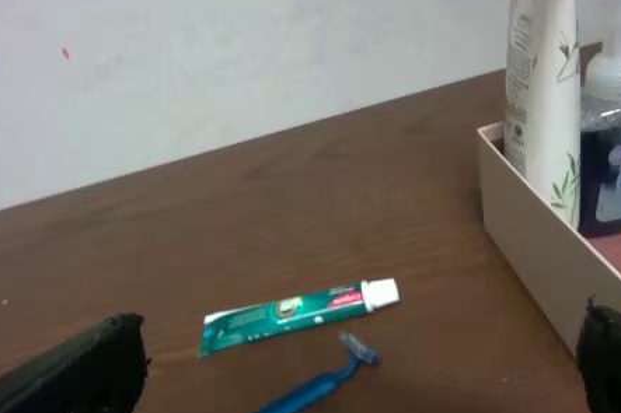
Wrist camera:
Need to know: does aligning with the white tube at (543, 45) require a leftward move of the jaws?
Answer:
no
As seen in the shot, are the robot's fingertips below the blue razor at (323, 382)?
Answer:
No.
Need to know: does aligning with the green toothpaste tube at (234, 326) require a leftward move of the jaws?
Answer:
yes
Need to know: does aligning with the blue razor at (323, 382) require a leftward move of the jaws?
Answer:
yes
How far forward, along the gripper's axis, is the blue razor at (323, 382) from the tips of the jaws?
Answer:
Projected onto the approach axis, the distance from the fingertips to the blue razor at (323, 382) comes to 121 mm.
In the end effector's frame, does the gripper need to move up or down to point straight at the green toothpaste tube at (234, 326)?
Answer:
In the gripper's own frame, pointing straight at the green toothpaste tube at (234, 326) requires the gripper to move down.
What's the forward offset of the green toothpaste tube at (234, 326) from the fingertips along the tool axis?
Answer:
The gripper's remaining advance to be level with the green toothpaste tube at (234, 326) is 169 mm.
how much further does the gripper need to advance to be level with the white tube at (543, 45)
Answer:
Projected onto the approach axis, the distance from the fingertips to the white tube at (543, 45) comes to 170 mm.
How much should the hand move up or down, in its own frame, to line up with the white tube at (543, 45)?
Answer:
For the arm to point straight at the white tube at (543, 45), its up/down shift in the end effector's frame is 27 mm up.
